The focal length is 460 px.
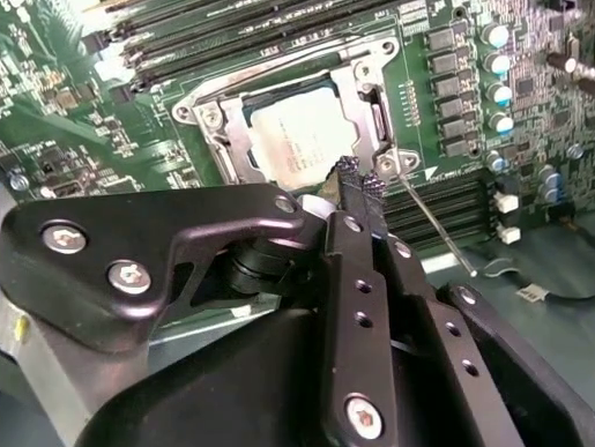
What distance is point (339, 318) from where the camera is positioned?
7.8 centimetres

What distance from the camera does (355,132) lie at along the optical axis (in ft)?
0.676

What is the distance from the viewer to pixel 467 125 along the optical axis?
21.3 centimetres

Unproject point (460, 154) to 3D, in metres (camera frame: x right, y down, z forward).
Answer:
(0.077, -0.033, 0.215)

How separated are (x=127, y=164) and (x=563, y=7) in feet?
0.654

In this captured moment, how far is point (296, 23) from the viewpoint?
186 mm

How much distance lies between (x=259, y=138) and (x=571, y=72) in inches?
5.41

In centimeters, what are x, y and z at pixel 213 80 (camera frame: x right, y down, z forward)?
(-3.6, -6.1, 19.7)

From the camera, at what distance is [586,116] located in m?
0.214

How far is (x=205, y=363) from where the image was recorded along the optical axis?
0.225ft

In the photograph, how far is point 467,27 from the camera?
19.0cm

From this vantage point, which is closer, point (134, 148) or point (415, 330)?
point (415, 330)

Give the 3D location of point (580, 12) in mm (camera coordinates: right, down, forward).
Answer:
(120, -90, 189)

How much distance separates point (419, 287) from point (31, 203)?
3.24 inches

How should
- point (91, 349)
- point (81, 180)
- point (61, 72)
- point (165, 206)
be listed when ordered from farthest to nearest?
point (81, 180), point (61, 72), point (165, 206), point (91, 349)

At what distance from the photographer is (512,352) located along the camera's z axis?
0.324ft

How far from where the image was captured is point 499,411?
74mm

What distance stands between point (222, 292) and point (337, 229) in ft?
0.103

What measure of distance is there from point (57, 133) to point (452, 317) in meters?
0.191

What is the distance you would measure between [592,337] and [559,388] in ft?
0.397

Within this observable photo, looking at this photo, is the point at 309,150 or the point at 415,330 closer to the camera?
the point at 415,330

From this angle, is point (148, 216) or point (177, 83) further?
point (177, 83)

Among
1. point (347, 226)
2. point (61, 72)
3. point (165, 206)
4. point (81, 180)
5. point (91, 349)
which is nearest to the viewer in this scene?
point (91, 349)
